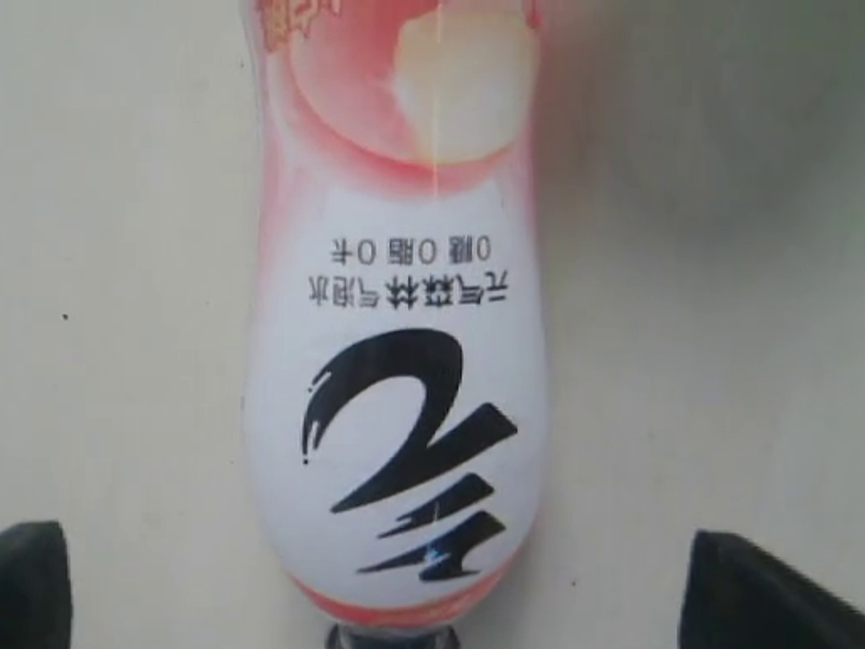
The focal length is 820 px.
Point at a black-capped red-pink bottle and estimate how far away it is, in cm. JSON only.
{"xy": [398, 406], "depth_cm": 14.9}
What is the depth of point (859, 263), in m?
0.171
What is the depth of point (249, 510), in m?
0.252
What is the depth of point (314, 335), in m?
0.152
